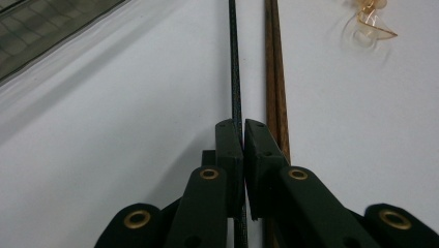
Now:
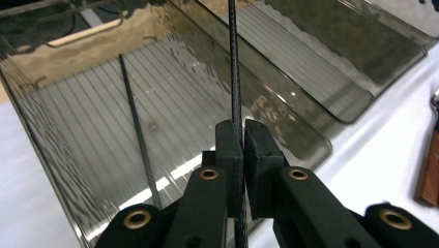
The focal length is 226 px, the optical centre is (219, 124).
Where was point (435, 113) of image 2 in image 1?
out of view
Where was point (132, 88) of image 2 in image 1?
out of view
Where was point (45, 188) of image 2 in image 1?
out of view
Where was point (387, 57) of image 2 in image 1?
out of view
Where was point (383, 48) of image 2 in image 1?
out of view
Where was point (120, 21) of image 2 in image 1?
out of view
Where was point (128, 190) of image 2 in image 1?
out of view
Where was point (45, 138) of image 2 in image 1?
out of view
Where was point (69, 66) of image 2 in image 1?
out of view
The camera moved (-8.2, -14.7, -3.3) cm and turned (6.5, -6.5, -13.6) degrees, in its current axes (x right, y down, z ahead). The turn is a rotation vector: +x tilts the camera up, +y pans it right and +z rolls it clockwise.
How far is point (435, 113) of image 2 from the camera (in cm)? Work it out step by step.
In image 1: out of view, so can't triangulate
Depth by eye ~ 28.7 cm
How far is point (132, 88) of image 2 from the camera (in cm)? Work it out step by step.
In image 1: out of view, so can't triangulate
Depth by eye ~ 25.5 cm
